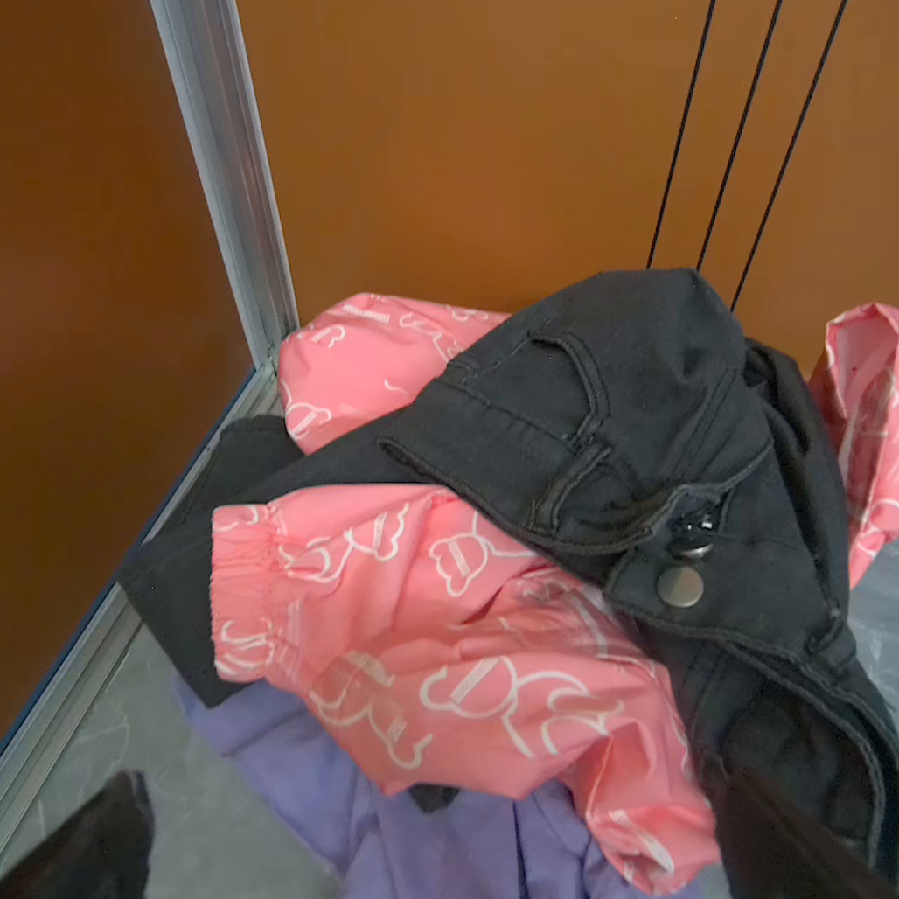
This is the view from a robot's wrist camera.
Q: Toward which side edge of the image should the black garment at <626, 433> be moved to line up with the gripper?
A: left
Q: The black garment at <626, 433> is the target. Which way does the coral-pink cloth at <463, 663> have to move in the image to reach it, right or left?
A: right
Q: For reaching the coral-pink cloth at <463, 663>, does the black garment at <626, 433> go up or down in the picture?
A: down
